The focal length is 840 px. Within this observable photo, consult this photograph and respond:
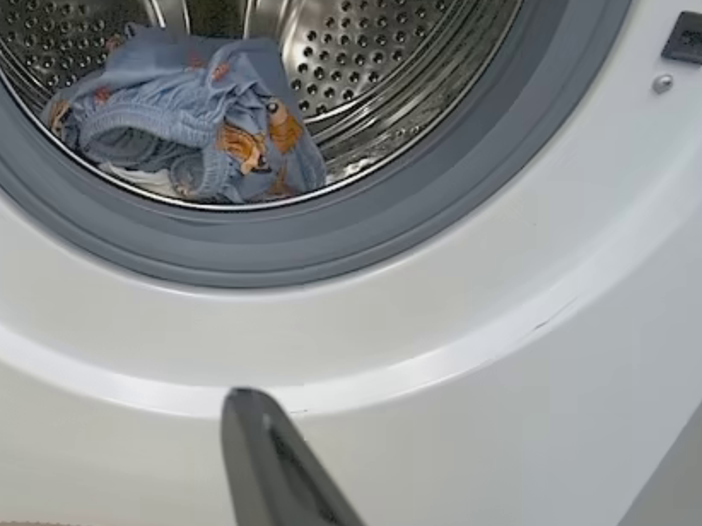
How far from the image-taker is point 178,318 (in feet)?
1.43

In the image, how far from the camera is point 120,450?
0.46 m

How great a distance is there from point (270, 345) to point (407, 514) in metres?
0.14

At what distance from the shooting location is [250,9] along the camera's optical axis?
2.184ft

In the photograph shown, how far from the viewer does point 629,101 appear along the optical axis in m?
0.42

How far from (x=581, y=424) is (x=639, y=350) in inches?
2.05

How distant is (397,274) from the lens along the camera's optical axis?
0.45 m

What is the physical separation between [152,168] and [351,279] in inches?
5.06

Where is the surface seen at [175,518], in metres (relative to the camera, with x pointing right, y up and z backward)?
(-0.102, -0.153, -0.490)

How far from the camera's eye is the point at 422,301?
45.8 cm

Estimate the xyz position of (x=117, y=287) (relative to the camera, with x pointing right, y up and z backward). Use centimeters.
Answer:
(-11.8, -1.3, -41.7)

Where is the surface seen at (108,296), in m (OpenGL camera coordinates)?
(-0.123, -0.017, -0.418)

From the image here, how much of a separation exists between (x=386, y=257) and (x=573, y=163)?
3.64 inches

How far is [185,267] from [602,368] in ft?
0.72

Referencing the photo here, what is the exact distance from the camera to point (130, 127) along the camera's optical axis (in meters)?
0.46

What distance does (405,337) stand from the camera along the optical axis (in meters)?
0.47

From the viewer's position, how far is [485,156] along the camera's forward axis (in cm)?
42.1

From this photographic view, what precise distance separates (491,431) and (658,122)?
177mm
